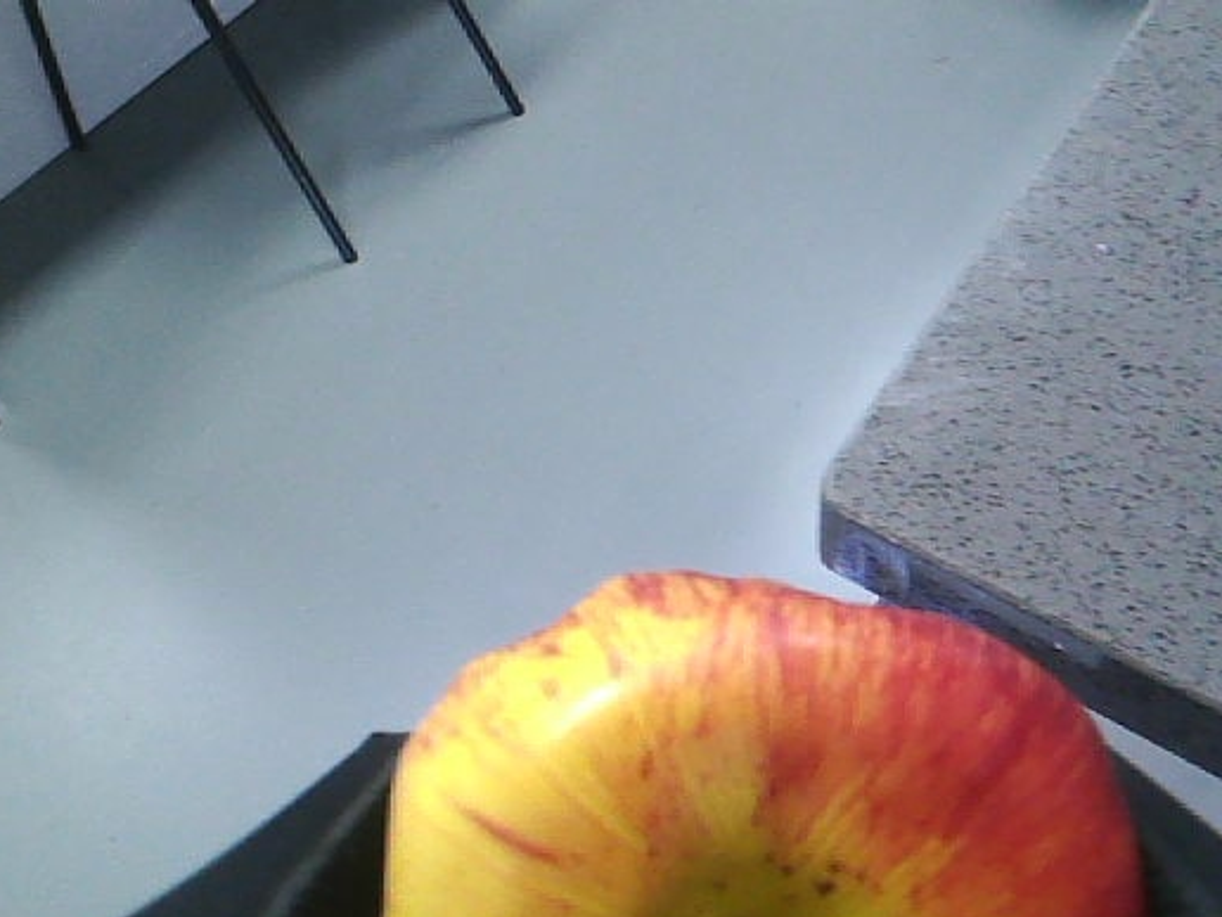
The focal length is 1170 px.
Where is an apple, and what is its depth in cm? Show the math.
Pixel: (759, 854)
Opposite edges: (389, 855), (1137, 855)
Apparent size = 1137 - 389 = 748 px
Physical size ≈ 6.0 cm
Distance = focal length · physical size / apparent size = 1170 · 6.0 / 748 = 9.4 cm
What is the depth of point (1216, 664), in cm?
32.1
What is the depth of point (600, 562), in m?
1.320
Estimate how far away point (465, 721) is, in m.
0.096
